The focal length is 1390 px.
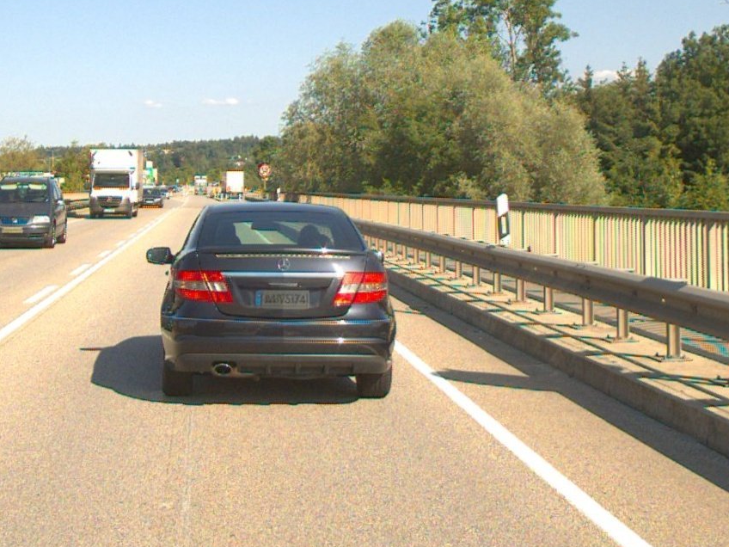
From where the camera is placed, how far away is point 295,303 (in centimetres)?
919

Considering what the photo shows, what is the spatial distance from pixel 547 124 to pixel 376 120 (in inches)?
283

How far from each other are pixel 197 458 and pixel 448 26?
234 feet

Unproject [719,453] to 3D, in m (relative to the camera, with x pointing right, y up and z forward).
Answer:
(2.05, -0.99, 8.38)

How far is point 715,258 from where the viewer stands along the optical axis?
44.0 feet

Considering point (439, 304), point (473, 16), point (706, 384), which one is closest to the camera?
point (706, 384)

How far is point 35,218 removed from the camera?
33.3m

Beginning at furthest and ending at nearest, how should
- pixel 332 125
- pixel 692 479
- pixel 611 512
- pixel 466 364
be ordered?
pixel 332 125, pixel 466 364, pixel 692 479, pixel 611 512

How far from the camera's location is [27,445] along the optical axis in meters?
8.11

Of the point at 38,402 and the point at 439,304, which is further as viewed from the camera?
the point at 439,304

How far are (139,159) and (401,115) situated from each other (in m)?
15.2

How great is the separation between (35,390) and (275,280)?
2.52m

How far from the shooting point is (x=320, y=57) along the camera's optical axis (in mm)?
68708

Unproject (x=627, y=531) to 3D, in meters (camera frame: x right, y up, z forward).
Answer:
(1.17, -1.10, 6.47)

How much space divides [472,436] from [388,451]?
2.34 ft

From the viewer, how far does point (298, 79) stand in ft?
221

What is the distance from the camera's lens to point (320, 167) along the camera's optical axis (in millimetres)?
69432

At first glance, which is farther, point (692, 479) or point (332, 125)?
point (332, 125)

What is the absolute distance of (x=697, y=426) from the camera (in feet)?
29.5

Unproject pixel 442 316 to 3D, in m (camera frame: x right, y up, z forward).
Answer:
(0.91, -0.48, 16.67)

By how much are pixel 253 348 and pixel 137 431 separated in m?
0.90

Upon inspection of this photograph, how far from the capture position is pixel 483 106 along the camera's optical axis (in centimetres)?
5748

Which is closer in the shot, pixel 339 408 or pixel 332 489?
pixel 332 489
